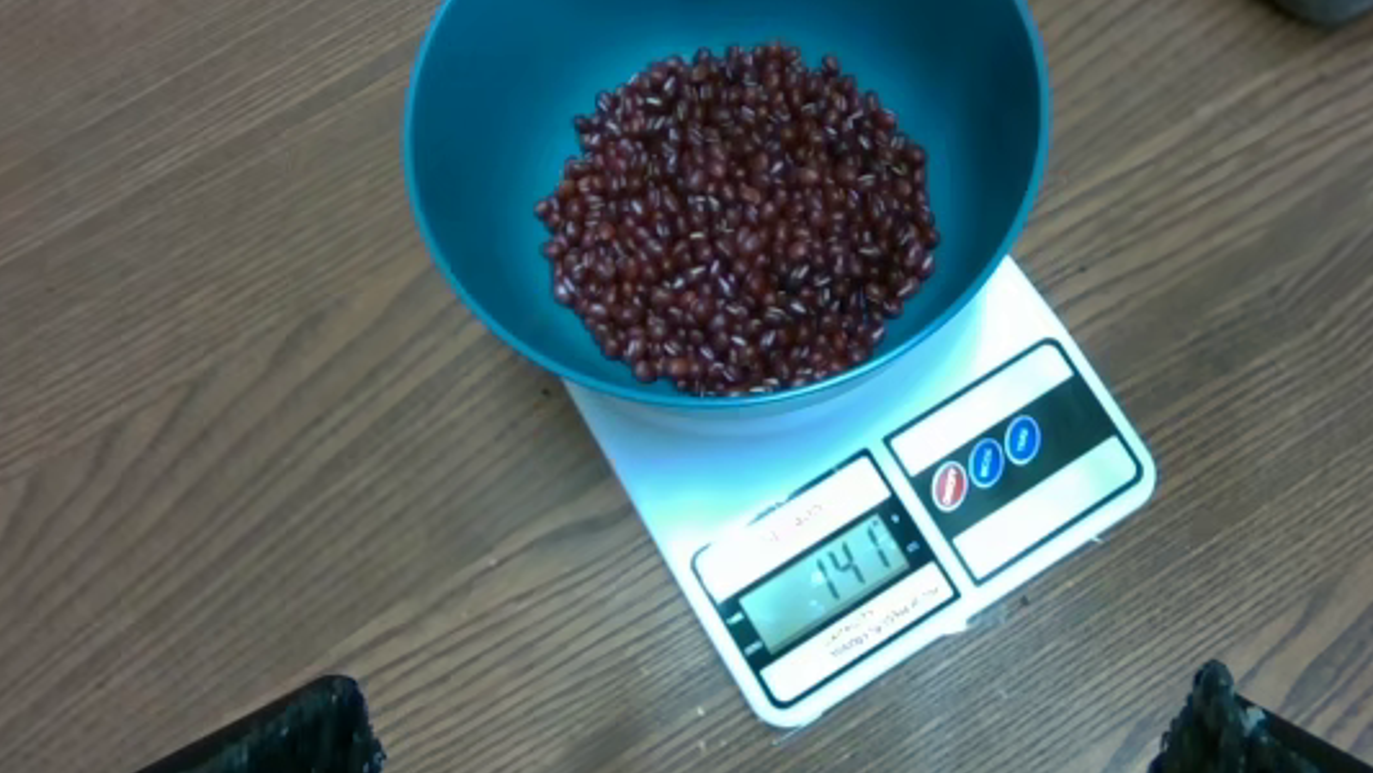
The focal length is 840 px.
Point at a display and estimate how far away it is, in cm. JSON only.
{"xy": [859, 560], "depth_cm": 26.6}
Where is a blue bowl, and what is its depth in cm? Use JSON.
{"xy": [542, 37], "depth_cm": 25.4}
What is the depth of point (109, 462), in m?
0.304
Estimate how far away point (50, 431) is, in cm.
30.9
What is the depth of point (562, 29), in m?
0.259
